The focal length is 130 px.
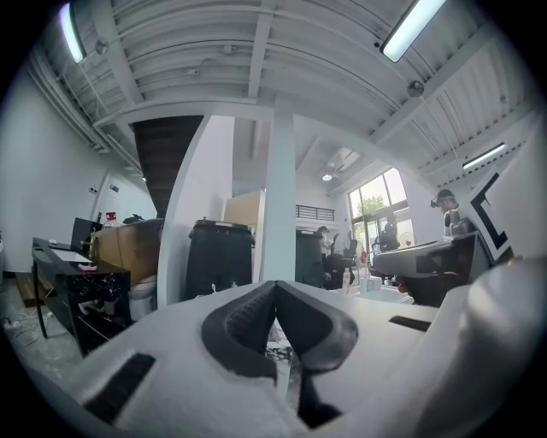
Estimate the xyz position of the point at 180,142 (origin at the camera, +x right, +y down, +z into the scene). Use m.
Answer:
(-1.537, -1.243, 1.669)

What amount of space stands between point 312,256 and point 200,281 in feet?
3.40

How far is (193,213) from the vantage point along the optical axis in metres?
1.33

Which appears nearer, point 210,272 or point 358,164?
point 210,272

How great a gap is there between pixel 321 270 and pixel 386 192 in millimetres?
6164

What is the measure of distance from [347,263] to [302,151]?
15.049 ft

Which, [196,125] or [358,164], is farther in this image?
[358,164]

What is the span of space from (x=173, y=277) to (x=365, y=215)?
7.40 meters

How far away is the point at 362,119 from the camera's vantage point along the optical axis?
1.41 meters

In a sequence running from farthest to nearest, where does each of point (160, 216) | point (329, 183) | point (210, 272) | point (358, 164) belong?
point (329, 183)
point (358, 164)
point (160, 216)
point (210, 272)

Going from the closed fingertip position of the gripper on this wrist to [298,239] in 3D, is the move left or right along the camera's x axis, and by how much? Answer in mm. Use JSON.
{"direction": "right", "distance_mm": 229}

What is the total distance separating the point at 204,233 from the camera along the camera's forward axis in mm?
989

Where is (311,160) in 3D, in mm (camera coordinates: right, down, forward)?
(1616, -2472, 5159)

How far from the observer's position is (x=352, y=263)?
1.58 metres

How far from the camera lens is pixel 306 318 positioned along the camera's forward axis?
0.223 ft

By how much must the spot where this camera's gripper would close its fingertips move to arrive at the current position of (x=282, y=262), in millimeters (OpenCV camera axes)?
(48, 241, 712)

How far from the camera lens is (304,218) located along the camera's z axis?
659.2cm

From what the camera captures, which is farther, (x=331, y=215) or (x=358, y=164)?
(x=331, y=215)

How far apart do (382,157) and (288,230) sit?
7.475ft

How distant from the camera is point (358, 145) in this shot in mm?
1615

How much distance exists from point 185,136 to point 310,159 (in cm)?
474.0

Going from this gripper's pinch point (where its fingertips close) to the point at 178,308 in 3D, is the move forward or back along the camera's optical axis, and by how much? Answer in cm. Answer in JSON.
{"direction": "back", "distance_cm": 5.5}

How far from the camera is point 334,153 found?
15.098 ft

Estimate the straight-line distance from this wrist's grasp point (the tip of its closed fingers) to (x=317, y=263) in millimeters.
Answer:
1272

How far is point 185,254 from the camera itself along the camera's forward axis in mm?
1155

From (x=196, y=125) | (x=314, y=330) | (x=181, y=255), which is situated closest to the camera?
(x=314, y=330)

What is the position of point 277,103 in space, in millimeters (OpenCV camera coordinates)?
(40, -1375, 1254)
